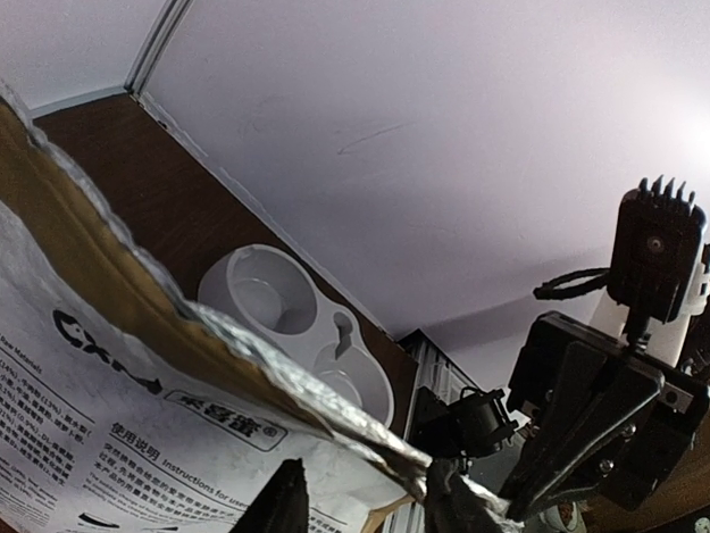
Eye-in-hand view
Comparing how far the surface at x=583, y=496 and the surface at x=222, y=130 are from the camera, the nearer is the surface at x=583, y=496.
The range from the camera to the surface at x=429, y=232 is 61cm.
The distance of the surface at x=429, y=232 from the surface at x=222, y=130 is about 39cm.
Out of the surface at x=436, y=307 and the surface at x=123, y=31, closest to the camera is the surface at x=123, y=31.
By my estimate, the surface at x=373, y=176 is 58cm from the camera.
The range from the camera to the surface at x=634, y=106 is 42cm.
The distance from the surface at x=436, y=307 to the surface at x=373, y=176 is 26cm.
